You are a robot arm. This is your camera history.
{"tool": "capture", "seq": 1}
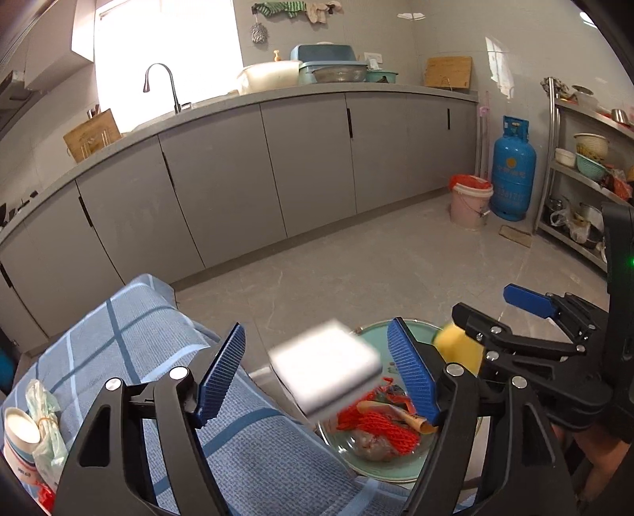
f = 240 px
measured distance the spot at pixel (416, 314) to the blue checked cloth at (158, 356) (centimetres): 82.3
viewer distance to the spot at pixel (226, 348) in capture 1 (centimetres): 9.2
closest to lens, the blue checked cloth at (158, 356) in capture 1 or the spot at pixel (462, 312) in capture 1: spot at pixel (462, 312) in capture 1
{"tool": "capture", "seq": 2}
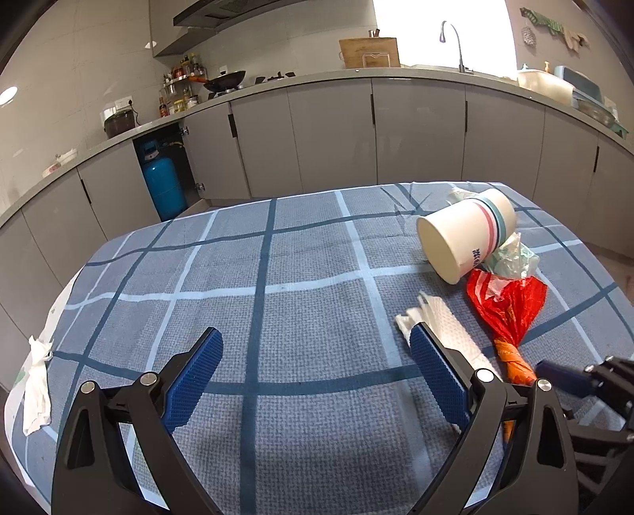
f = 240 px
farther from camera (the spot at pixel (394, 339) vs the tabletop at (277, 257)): tabletop at (277, 257)
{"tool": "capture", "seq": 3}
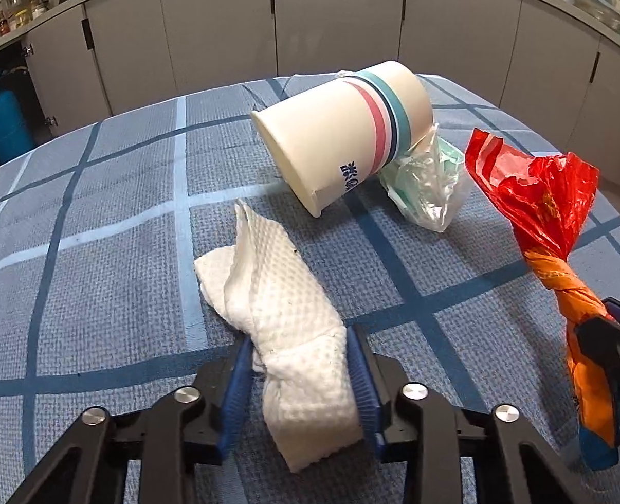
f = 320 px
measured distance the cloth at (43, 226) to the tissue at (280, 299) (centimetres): 21.0
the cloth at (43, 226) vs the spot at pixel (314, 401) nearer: spot at pixel (314, 401)
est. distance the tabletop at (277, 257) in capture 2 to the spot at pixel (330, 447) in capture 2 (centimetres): 20.4
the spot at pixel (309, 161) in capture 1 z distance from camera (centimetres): 105.8
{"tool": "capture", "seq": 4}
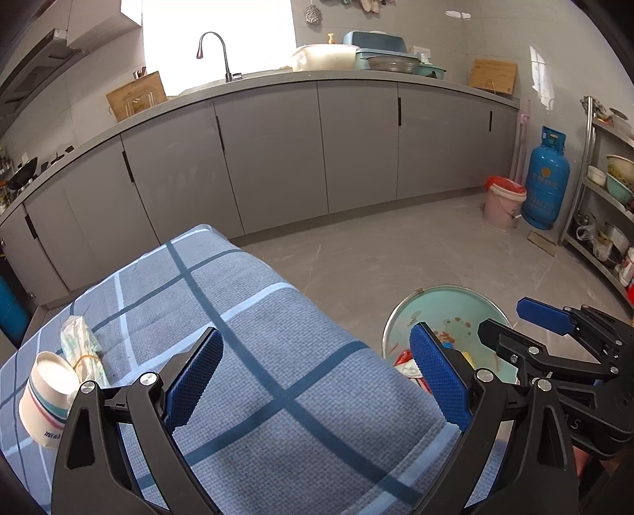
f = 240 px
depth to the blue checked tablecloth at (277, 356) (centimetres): 19.1
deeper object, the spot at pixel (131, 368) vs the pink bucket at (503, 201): pink bucket at (503, 201)
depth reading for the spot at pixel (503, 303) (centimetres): 76.0
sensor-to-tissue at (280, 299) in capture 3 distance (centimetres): 12.1
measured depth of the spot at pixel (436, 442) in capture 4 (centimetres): 11.5
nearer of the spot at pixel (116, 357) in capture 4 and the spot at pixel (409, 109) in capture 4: spot at pixel (116, 357) in capture 4
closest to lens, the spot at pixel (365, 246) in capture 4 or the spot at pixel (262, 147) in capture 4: spot at pixel (262, 147) in capture 4
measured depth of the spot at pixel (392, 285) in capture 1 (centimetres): 96.7
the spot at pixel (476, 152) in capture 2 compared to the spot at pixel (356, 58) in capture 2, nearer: spot at pixel (476, 152) in capture 2
